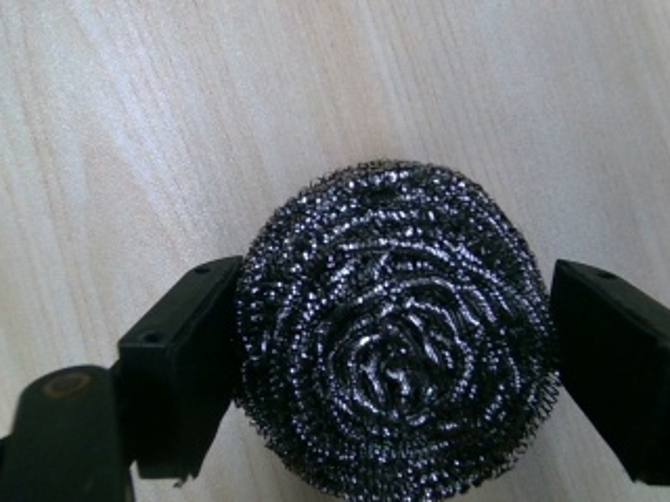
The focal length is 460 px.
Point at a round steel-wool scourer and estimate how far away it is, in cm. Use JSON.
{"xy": [398, 346], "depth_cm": 7.2}
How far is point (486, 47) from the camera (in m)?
0.106
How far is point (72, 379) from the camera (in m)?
0.062
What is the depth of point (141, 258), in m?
0.109
